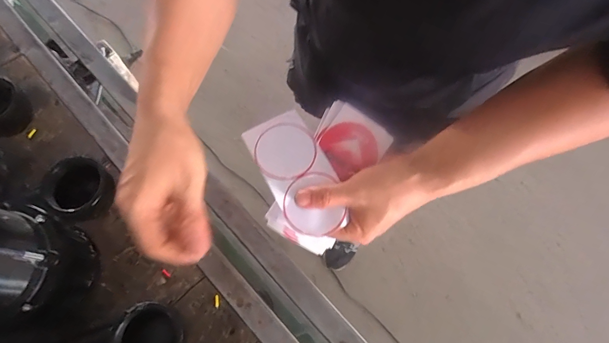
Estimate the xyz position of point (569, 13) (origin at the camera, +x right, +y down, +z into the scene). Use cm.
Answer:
(18.7, -11.1, 24.2)

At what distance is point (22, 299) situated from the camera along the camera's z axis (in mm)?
366

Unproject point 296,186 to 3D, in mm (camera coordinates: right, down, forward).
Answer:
(-8, 16, 370)

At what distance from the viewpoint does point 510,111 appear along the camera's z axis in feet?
1.137

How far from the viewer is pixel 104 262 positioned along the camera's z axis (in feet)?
1.560

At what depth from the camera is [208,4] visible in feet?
1.188

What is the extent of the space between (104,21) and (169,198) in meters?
1.506

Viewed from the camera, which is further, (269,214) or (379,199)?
(269,214)

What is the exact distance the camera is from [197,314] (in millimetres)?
458

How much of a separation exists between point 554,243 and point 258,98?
1482mm

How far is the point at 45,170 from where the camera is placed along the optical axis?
1.766 ft

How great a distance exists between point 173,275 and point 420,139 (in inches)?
16.27

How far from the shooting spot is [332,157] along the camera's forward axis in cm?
38.2

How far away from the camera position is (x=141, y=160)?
0.300m

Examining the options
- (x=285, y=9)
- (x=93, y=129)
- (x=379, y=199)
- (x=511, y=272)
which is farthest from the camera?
(x=285, y=9)

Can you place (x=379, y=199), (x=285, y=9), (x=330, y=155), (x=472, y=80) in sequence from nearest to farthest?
(x=379, y=199) → (x=330, y=155) → (x=472, y=80) → (x=285, y=9)

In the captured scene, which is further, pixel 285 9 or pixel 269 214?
pixel 285 9

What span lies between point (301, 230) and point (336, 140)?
0.106 metres

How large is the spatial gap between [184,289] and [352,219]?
266mm

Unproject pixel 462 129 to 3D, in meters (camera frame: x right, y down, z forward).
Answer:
(0.168, -0.045, 0.366)

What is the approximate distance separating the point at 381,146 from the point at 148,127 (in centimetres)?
24.3

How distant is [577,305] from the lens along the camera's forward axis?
1408 millimetres

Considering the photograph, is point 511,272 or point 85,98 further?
point 511,272
